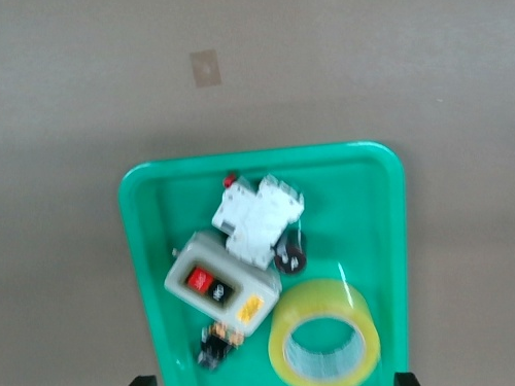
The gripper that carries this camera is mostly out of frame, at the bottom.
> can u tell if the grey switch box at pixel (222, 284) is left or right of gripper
left
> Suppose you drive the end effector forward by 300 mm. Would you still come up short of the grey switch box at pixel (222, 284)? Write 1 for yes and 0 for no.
0
